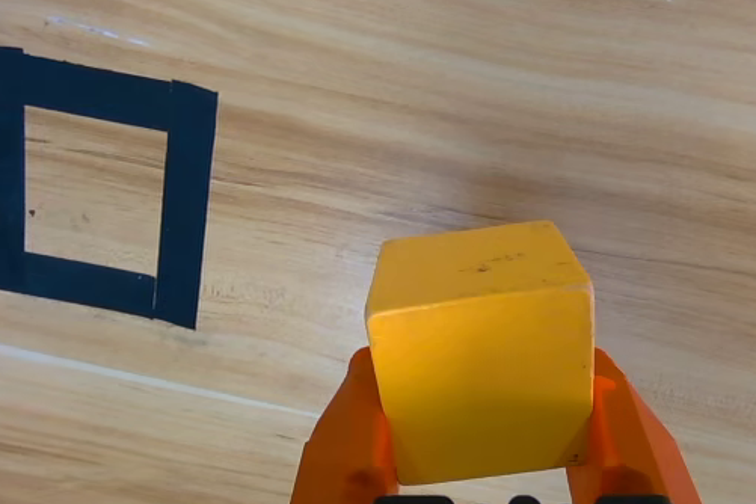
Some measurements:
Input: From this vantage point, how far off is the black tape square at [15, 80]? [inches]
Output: 9.6
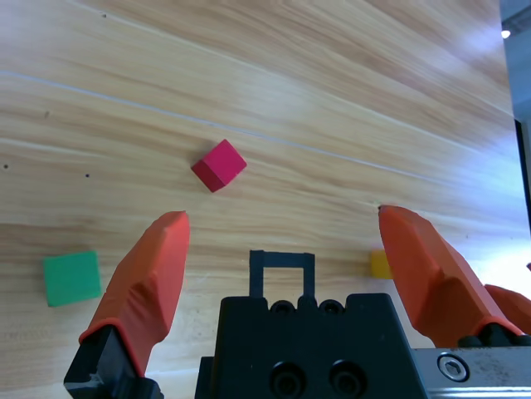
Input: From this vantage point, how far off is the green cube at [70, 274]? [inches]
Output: 10.8
